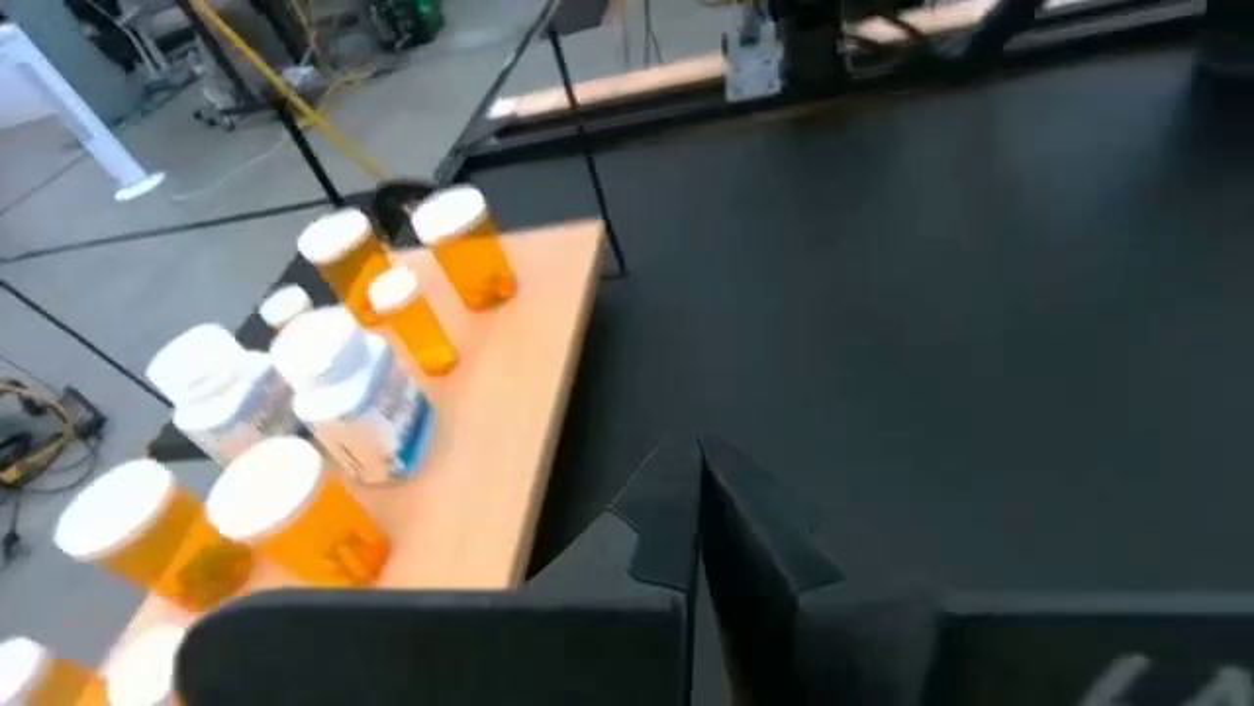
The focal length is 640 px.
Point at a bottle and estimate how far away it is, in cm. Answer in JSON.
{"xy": [359, 403], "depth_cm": 29.1}
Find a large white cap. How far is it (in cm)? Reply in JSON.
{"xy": [451, 212], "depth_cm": 38.3}
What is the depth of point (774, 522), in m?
0.072
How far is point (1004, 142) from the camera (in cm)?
47.8
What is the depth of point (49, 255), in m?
3.422
